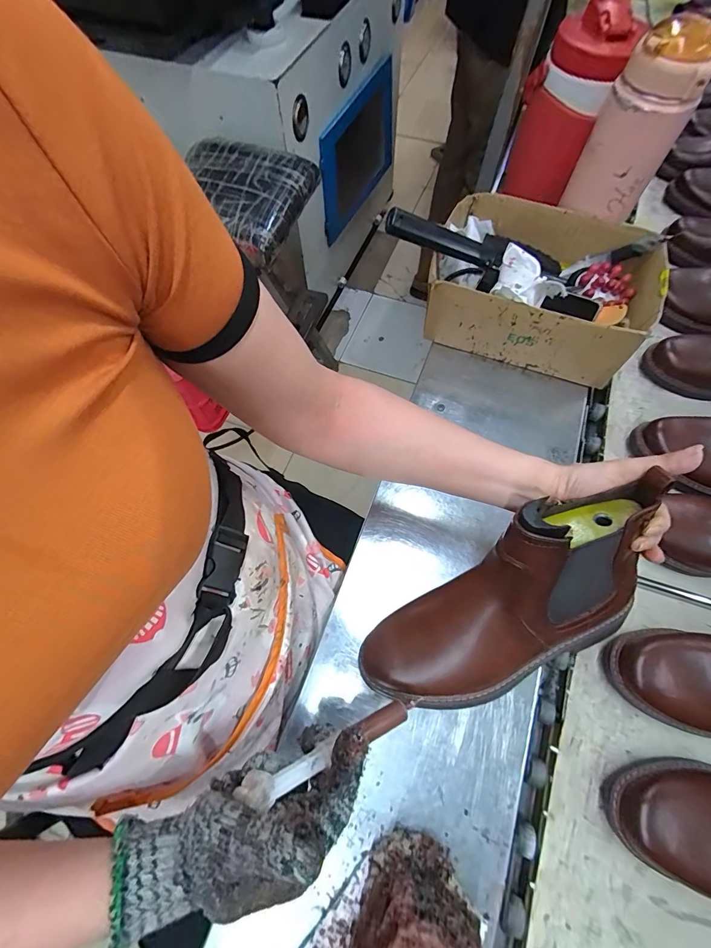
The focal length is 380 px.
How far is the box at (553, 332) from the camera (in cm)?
54.9
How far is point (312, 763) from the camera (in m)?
0.291
